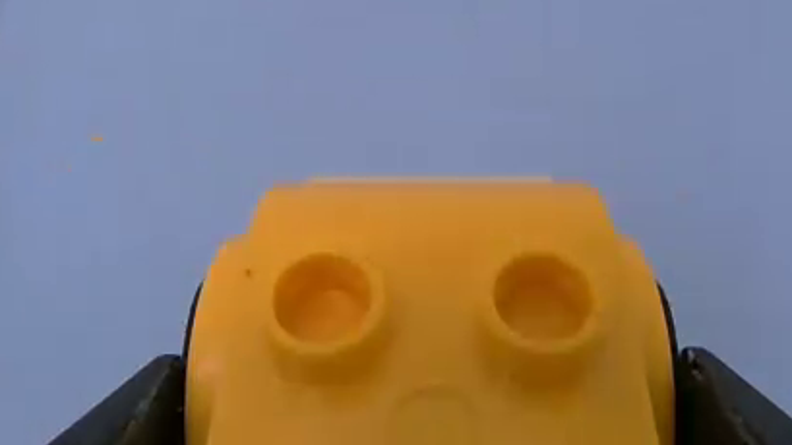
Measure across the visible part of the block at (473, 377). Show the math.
Actual size ~ 5.3 cm
Endpoints: (188, 377), (670, 377)
Apparent size = 670 - 188 = 482 px
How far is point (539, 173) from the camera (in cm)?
17.6
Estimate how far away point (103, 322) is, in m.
0.149
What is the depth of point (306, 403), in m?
0.076
